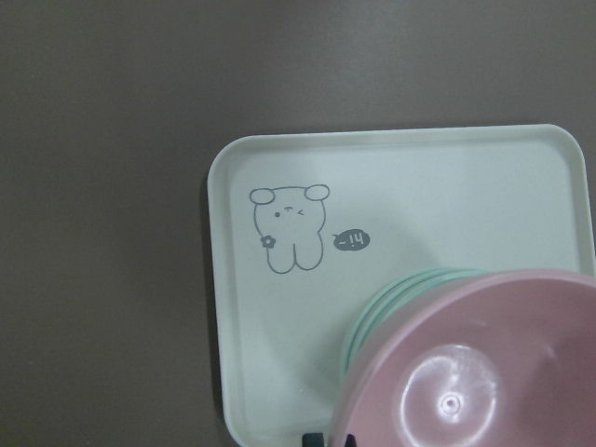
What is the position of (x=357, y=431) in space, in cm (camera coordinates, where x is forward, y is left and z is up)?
(21.5, -2.9, -10.2)

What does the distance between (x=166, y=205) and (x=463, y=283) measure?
204mm

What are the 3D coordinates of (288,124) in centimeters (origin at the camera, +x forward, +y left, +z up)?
(32.4, 0.8, 7.6)

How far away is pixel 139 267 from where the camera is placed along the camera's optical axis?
0.298m

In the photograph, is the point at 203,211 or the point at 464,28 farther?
the point at 464,28

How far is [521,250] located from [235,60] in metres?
0.273

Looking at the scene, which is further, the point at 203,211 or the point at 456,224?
the point at 456,224

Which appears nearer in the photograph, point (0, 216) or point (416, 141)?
point (0, 216)

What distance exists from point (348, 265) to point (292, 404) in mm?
108

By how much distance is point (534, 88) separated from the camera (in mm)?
367

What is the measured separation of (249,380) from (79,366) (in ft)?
0.372

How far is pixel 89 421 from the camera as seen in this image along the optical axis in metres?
0.287

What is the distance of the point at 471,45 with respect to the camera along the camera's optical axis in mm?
358

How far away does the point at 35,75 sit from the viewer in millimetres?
292

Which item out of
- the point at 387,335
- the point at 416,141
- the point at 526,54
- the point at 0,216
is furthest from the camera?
the point at 526,54

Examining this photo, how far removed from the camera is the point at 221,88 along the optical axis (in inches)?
12.43

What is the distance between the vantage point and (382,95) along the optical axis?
34.0 centimetres

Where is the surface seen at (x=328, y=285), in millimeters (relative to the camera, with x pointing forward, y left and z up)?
(322, -22, -44)

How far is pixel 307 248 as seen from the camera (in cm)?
32.1

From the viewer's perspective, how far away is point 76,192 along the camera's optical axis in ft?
0.962

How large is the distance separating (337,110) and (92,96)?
0.575 feet

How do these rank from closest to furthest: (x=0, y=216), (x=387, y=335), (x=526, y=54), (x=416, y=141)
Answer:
(x=387, y=335) → (x=0, y=216) → (x=416, y=141) → (x=526, y=54)

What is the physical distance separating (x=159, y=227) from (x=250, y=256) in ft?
0.217
